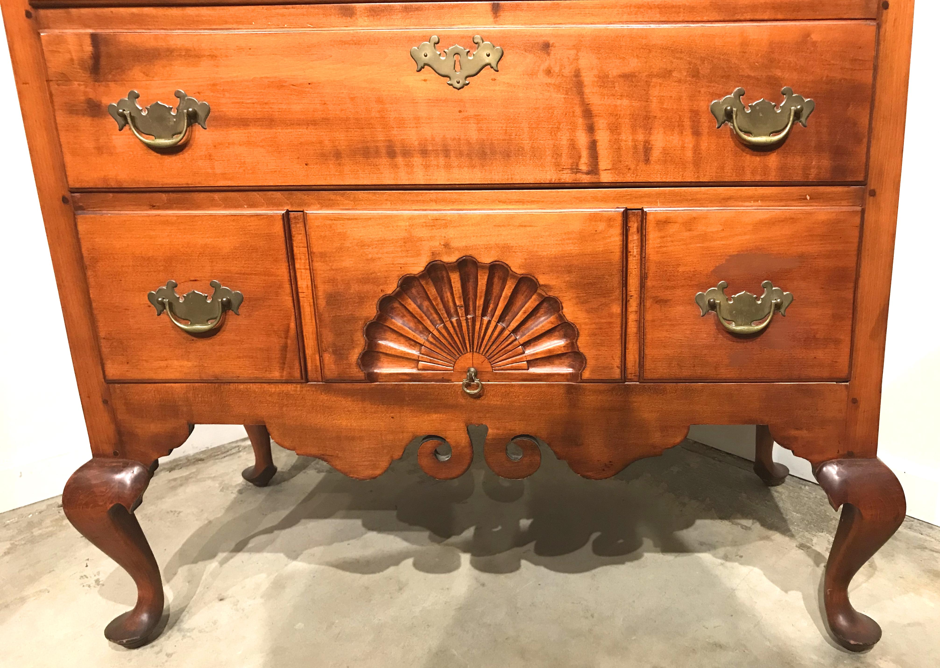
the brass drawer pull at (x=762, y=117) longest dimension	0.106 meters
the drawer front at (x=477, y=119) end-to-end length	0.886 meters
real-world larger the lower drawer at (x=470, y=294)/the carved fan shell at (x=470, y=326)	the lower drawer
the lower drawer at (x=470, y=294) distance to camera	0.963 meters
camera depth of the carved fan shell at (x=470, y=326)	0.972 meters
